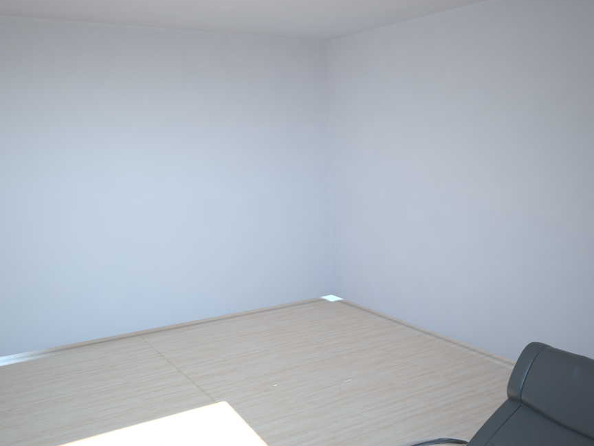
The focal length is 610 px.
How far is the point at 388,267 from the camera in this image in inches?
246

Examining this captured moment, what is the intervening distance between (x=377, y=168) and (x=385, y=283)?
119 centimetres

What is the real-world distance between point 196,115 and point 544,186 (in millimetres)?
3352

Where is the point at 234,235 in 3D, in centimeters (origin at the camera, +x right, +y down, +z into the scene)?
(-66, 13, 646)

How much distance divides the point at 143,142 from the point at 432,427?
3687 mm

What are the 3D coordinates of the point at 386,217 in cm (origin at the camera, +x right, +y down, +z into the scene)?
(92, -5, 619)

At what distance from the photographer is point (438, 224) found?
5566mm

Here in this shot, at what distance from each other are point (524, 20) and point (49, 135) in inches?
160

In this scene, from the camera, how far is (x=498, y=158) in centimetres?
490

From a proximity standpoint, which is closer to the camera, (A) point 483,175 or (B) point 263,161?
(A) point 483,175

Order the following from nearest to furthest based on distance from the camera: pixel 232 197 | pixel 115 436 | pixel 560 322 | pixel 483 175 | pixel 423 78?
pixel 115 436, pixel 560 322, pixel 483 175, pixel 423 78, pixel 232 197

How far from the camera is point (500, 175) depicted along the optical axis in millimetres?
4899

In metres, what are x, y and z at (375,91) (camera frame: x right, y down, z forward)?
(0.80, -1.32, 6.16)

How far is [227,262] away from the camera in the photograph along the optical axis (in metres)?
6.45

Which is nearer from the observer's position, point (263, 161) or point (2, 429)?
point (2, 429)

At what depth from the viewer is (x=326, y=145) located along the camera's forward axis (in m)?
6.94

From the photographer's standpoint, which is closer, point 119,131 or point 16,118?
point 16,118

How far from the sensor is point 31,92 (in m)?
5.32

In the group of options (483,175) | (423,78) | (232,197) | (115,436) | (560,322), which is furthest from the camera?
(232,197)

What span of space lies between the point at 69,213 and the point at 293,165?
2398 mm

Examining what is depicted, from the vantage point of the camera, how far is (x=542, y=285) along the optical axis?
15.3 ft

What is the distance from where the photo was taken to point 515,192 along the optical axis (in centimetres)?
479

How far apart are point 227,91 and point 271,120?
0.58 m
